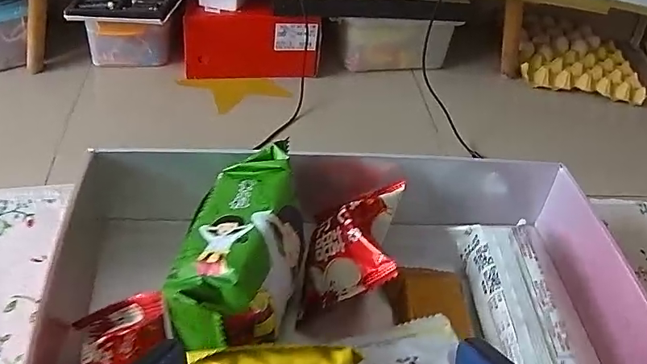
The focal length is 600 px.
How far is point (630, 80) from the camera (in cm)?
111.3
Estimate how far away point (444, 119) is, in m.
0.975
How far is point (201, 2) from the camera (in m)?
0.926
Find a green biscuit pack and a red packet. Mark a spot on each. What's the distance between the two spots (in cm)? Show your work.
Green biscuit pack: pixel (234, 275), depth: about 21.0 cm
Red packet: pixel (122, 332), depth: about 20.7 cm
Difference in the image plane: about 4.7 cm
Depth difference = 21.0 - 20.7 = 0.3 cm
Distance = sqrt(difference in the image plane^2 + depth difference^2) = sqrt(4.7^2 + 0.3^2) = 4.7 cm
